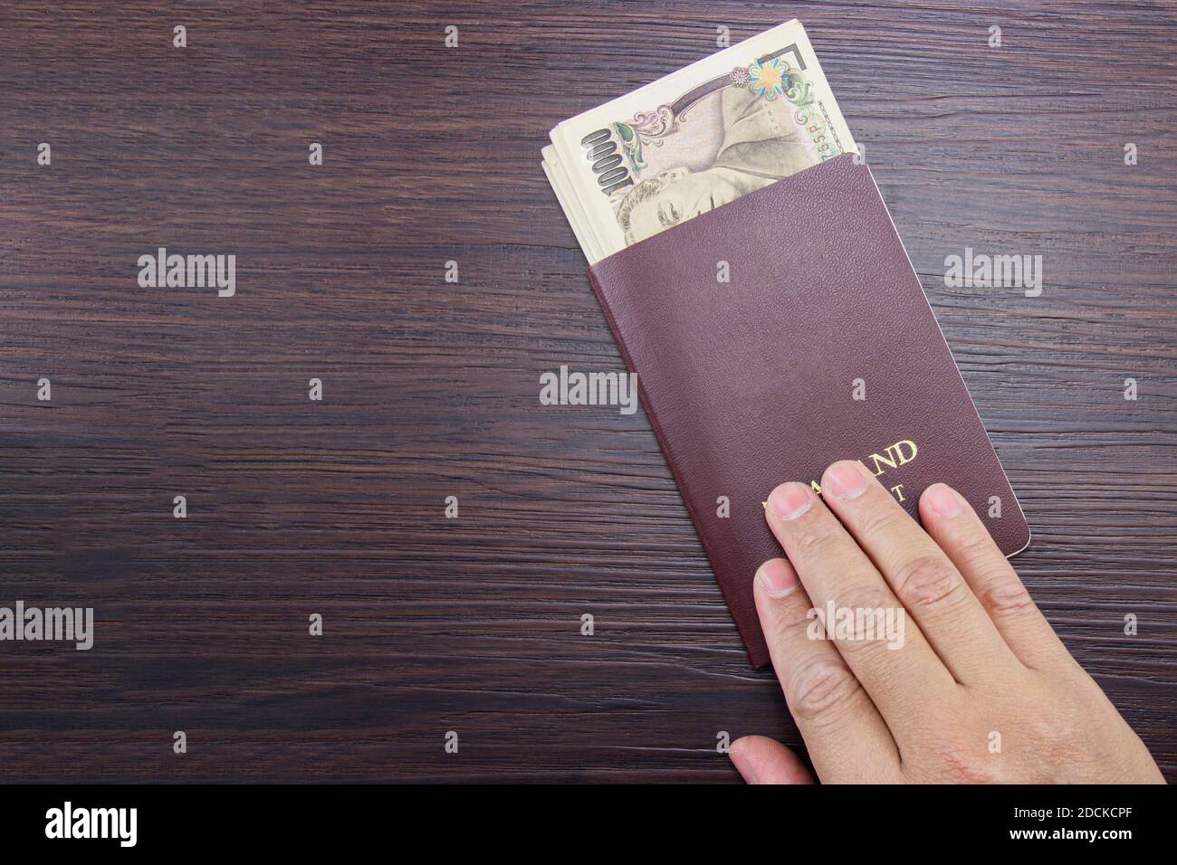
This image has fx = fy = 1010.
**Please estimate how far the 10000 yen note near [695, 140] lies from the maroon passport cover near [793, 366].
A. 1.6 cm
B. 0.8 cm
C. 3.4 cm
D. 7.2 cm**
D

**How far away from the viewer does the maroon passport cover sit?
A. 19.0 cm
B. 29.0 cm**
B

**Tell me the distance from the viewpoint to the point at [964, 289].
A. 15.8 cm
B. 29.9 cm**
B

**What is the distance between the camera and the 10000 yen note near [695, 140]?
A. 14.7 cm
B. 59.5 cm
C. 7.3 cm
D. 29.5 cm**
D

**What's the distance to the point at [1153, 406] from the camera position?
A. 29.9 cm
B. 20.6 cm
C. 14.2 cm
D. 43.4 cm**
A

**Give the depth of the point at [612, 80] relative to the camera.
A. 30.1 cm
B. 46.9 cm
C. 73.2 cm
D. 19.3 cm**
A

